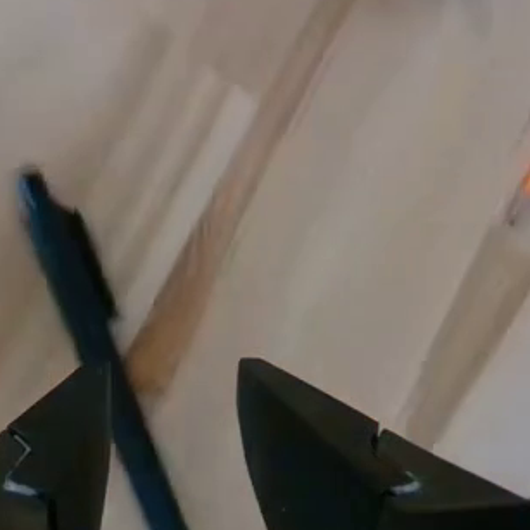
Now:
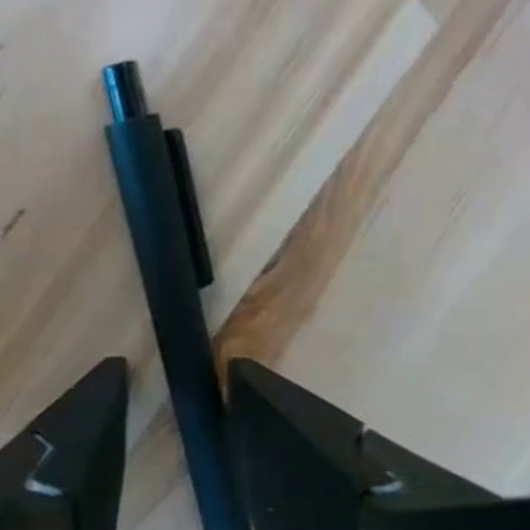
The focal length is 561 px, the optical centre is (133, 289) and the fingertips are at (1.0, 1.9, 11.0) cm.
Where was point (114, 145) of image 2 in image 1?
[28, 228]
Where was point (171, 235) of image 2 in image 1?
[77, 288]
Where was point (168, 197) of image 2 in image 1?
[76, 263]
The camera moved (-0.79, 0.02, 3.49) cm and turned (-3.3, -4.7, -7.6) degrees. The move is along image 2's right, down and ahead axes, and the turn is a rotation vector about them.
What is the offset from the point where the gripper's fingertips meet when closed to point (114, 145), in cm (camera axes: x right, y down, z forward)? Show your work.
Match in image 1: (28, 228)
Lens distortion: small
With the camera's turn undone = (28, 228) rotated by (3.3, 4.7, 7.6) degrees = (85, 186)
Disparity in y = 186 − 145 = 41 px
Pixels from centre = 186 − 289 = -103 px
Depth = (focal length × move down − pixels from centre × move ahead) / disparity = (561 × 0.02 − (-103) × 3.49) / 41 = (11.22 − (-359.47)) / 41 = 370.69 / 41 = 9.0 cm
Right of the camera = (x − centre x) × depth / focal length = (114 − 133) × 9.0 / 561 = -0.3 cm
Down from the camera = (y − centre y) × depth / focal length = (145 − 289) × 9.0 / 561 = -2.3 cm
From the fingertips = (right, down, depth) − fingertips = (-0.3, -2.3, 9.0) − (1.0, 1.9, 11.0) = (-1.3, -4.2, -2.0) cm
Between the fingers? no
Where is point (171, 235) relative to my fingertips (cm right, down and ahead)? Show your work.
Match in image 1: (77, 288)
Lens distortion: small
With the camera's turn undone = (77, 288) rotated by (3.3, 4.7, 7.6) degrees = (126, 251)
Disparity in x = 126 − 171 = -45 px
Pixels from centre = 126 − 133 = -7 px
Depth = (focal length × move right − pixels from centre × move ahead) / disparity = (561 × (-0.79) − (-7) × 3.49) / (-45) = (-443.19 − (-24.43)) / (-45) = -418.76 / (-45) = 9.3 cm
Right of the camera = (x − centre x) × depth / focal length = (171 − 133) × 9.3 / 561 = 0.6 cm
Down from the camera = (y − centre y) × depth / focal length = (235 − 289) × 9.3 / 561 = -0.9 cm
From the fingertips = (right, down, depth) − fingertips = (0.6, -0.9, 9.3) − (1.0, 1.9, 11.0) = (-0.4, -2.8, -1.7) cm
Between the fingers? no
